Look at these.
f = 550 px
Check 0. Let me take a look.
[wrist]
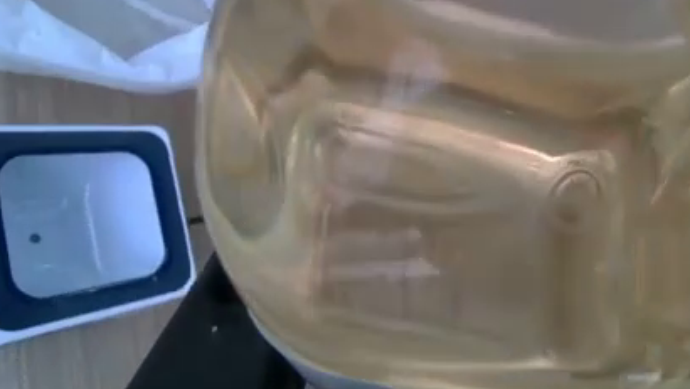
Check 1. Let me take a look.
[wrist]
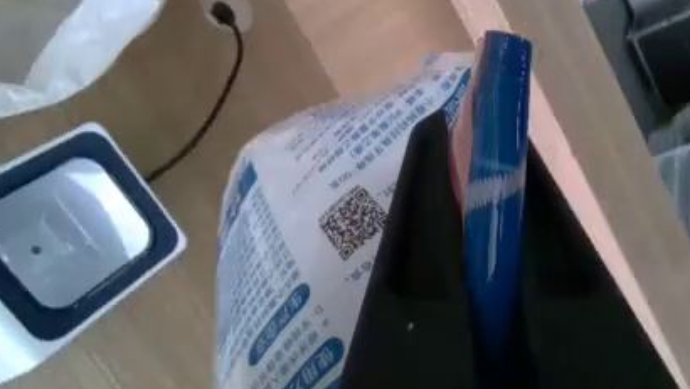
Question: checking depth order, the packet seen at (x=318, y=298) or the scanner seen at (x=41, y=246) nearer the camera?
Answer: the packet

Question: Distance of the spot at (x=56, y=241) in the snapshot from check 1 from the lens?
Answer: 31.6 centimetres

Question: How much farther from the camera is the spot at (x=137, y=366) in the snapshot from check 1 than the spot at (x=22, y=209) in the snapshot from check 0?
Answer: 12.8 centimetres

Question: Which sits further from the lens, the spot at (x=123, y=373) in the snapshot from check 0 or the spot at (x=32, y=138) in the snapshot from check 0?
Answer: the spot at (x=123, y=373) in the snapshot from check 0

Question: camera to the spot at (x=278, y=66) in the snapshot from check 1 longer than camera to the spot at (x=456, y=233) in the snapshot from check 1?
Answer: yes

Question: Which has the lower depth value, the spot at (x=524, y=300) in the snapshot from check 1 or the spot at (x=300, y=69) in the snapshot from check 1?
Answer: the spot at (x=524, y=300) in the snapshot from check 1

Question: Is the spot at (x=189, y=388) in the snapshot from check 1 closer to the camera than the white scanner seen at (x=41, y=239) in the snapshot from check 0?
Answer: no

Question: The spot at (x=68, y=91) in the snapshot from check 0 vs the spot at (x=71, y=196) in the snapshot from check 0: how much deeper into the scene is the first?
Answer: 7.1 centimetres

